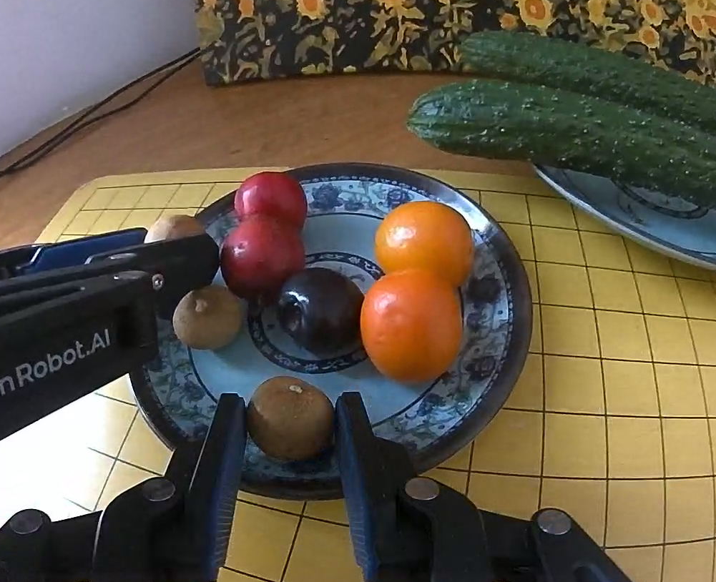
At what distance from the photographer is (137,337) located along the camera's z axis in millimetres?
82

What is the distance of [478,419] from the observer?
0.391ft

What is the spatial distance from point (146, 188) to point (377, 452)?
8.65 inches

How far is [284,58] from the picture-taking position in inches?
12.46

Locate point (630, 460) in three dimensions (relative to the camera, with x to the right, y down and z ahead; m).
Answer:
(0.092, 0.054, 0.117)

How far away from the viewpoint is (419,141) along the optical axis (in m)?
0.245

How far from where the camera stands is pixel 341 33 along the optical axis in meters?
0.298

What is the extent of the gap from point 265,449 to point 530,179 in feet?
0.590

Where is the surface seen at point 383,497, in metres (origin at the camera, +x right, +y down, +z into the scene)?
(0.006, 0.040, 0.079)

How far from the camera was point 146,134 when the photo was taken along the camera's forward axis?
301 mm

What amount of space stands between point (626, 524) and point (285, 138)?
267 millimetres

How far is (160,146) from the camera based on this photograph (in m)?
0.284

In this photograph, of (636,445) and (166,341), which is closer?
(636,445)

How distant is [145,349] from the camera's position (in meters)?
0.083

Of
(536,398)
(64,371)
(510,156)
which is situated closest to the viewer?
(64,371)

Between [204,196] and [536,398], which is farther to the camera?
[204,196]

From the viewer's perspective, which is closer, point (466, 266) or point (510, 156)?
point (466, 266)

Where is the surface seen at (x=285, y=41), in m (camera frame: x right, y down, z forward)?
(-0.052, -0.199, 0.308)

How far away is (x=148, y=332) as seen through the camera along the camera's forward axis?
0.275 ft

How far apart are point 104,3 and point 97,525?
463mm

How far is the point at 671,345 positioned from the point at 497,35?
0.200 metres

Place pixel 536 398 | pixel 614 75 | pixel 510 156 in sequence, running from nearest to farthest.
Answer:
pixel 536 398 < pixel 510 156 < pixel 614 75
